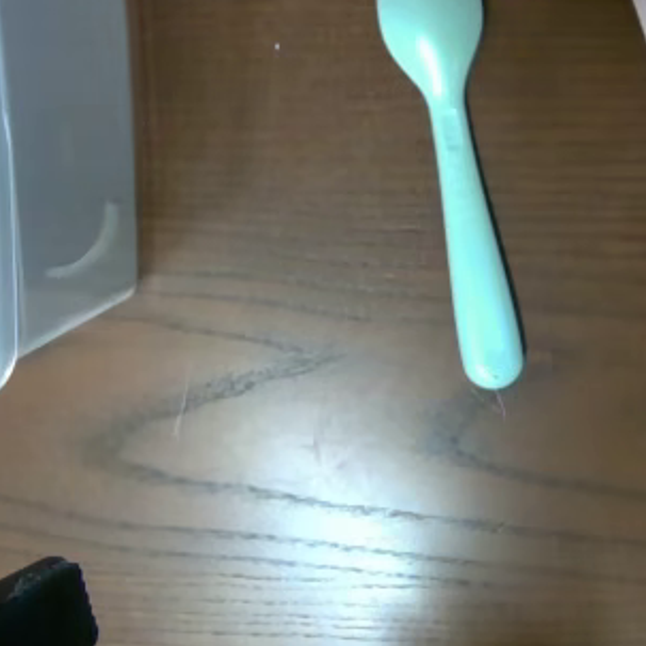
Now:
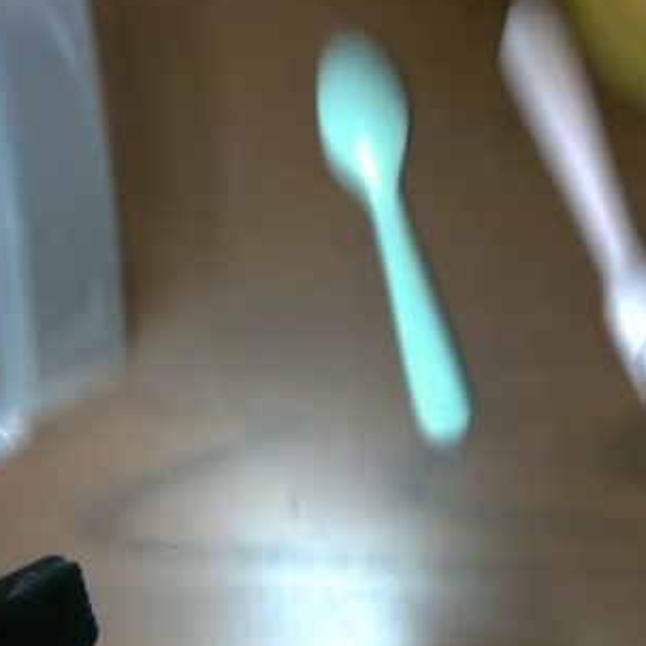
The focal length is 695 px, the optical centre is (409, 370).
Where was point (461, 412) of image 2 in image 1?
[512, 366]
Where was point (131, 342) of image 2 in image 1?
[144, 262]
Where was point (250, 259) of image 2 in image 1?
[284, 166]
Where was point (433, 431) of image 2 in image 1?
[479, 384]
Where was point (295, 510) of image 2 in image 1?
[317, 454]
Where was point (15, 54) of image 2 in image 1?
out of view
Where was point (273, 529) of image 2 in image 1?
[291, 473]
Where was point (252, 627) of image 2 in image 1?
[263, 575]
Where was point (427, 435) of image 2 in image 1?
[471, 388]
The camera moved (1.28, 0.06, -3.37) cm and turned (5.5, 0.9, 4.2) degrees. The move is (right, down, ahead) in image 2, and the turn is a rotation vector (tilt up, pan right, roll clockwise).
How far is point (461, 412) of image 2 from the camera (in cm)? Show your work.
Match in image 1: (512, 366)
Lens distortion: small
With the camera's turn undone = (512, 366) rotated by (-5.5, -0.9, -4.2) degrees = (503, 426)
Shift in x = 503 − 461 = 42 px
Pixels from centre = 503 − 409 = 94 px
Depth = (focal length × move right − pixels from centre × move ahead) ÷ shift = (695 × 1.28 − 94 × (-3.37)) ÷ 42 = (889.6 − (-316.78)) ÷ 42 = 1206.38 ÷ 42 = 28.7 cm
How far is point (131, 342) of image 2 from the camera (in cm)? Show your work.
Match in image 1: (144, 262)
Lens distortion: small
With the camera's turn undone = (144, 262) rotated by (-5.5, -0.9, -4.2) degrees = (129, 349)
Shift in y = 349 − 342 = 7 px, too small to triangulate
Depth by eye ≈ 29.1 cm
